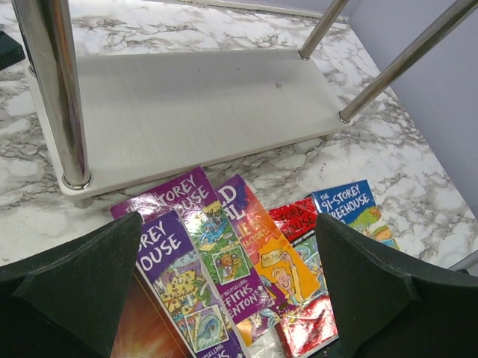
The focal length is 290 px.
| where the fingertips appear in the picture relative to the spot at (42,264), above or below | Above. |
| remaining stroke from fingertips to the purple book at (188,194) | 0.154 m. |
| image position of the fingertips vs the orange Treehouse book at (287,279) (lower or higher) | Higher. |
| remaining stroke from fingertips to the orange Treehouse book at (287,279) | 0.073 m. |
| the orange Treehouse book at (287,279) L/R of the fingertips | Right. |
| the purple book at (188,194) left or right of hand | Left. |
